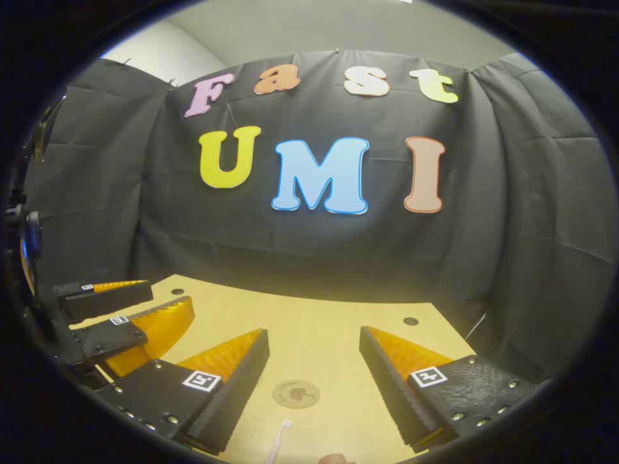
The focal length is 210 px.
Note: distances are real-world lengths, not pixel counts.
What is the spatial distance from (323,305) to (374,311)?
0.173 metres

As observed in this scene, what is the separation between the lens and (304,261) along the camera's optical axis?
2.397 feet

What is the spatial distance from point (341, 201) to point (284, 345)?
51.6 cm

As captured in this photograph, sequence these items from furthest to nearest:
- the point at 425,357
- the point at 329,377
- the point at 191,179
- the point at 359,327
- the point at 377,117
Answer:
the point at 191,179 → the point at 377,117 → the point at 359,327 → the point at 329,377 → the point at 425,357

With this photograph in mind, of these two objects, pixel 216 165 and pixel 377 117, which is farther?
pixel 216 165

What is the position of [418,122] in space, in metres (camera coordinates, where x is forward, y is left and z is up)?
(0.573, -0.394, 0.459)

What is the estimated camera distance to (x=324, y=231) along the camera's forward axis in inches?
27.55

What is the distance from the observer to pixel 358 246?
0.678 meters

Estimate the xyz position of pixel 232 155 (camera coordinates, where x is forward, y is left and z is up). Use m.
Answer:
(0.751, 0.315, 0.355)

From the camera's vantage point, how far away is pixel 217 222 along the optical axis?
79.0cm

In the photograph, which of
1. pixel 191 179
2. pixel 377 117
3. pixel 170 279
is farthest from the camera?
pixel 191 179

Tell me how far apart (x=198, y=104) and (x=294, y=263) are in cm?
99.6

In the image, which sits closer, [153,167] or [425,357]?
[425,357]

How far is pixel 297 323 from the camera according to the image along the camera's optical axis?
0.536 meters

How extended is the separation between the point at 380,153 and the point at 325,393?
75.9 centimetres

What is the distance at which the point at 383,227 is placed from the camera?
2.123ft

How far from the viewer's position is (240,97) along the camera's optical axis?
27.81 inches

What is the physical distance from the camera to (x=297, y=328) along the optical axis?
0.508 metres

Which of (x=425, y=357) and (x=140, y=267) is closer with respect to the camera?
(x=425, y=357)

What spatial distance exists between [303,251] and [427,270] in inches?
17.92

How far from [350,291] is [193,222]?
2.390 ft

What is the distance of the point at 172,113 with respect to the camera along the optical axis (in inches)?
29.37

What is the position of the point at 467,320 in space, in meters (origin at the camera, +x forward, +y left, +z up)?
(0.557, -0.616, -0.388)
